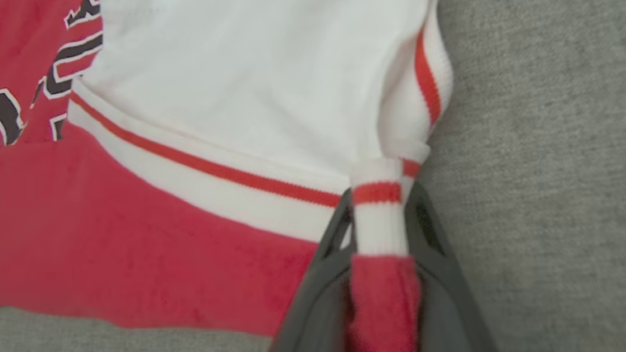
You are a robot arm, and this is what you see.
point 65,250 ↔ point 222,182 distance (m): 0.070
point 163,230 camera depth (m): 0.132
point 222,182 or point 19,105 nearer camera: point 222,182
depth reading for point 65,250 (m): 0.153
point 454,139 camera range (m): 0.095
distance from camera to point 81,77 (m): 0.165
